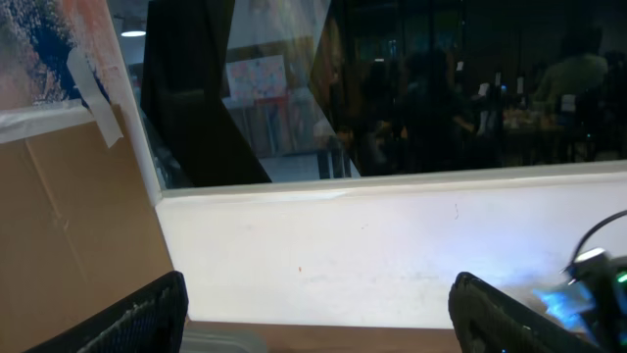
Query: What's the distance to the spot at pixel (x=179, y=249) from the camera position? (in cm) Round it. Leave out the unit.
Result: 82
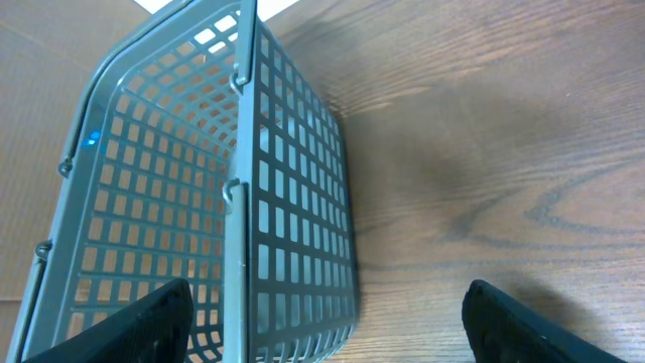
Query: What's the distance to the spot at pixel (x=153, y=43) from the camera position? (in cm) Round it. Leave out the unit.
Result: 40
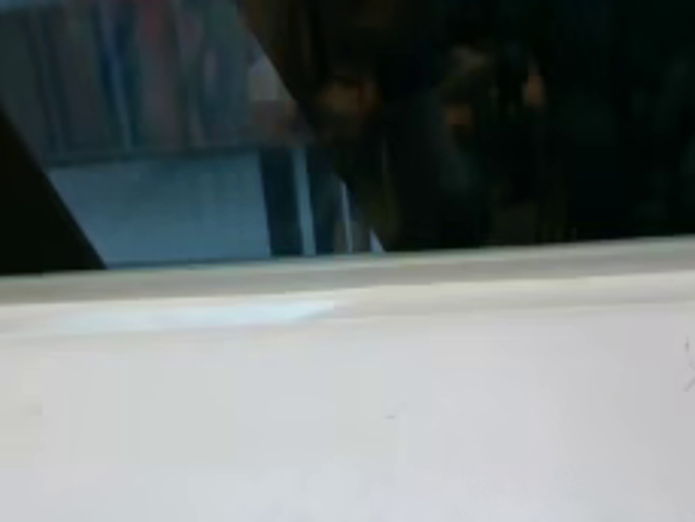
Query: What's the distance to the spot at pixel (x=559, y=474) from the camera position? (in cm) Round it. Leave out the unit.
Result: 70
